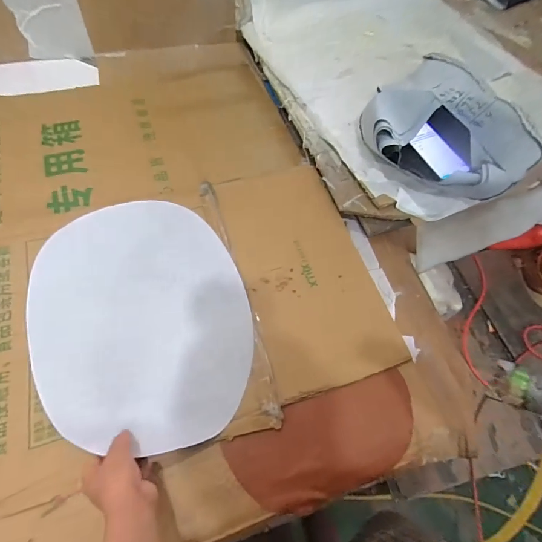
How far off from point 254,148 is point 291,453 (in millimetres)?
619

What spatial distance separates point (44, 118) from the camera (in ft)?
2.781

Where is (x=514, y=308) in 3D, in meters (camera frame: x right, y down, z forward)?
(0.954, 0.143, 1.432)

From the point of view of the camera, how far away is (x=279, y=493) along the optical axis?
53.7cm

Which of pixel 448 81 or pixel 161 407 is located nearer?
pixel 161 407

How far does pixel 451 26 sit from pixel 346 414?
959mm

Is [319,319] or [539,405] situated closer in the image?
[539,405]

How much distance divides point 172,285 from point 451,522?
115.1 cm

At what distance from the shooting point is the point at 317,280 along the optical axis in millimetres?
683

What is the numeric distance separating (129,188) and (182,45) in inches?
21.27

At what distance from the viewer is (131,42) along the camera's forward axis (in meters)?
0.996

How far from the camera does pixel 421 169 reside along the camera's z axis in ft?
2.266

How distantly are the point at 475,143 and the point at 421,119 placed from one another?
0.362 ft

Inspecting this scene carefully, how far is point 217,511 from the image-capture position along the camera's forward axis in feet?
1.673

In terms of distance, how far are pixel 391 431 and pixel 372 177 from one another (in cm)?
45.2

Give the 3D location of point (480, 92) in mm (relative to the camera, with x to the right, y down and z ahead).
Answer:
(391, -333, 659)

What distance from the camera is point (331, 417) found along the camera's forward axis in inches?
22.82

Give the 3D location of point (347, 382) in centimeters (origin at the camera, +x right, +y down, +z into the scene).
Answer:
(12.3, 17.7, 59.7)

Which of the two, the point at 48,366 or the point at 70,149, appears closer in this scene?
the point at 48,366

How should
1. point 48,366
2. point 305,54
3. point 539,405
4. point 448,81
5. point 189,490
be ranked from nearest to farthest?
point 539,405 → point 189,490 → point 48,366 → point 448,81 → point 305,54

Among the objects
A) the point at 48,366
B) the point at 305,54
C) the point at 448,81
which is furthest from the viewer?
the point at 305,54

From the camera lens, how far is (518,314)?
1431mm

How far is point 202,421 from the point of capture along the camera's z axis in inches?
22.27
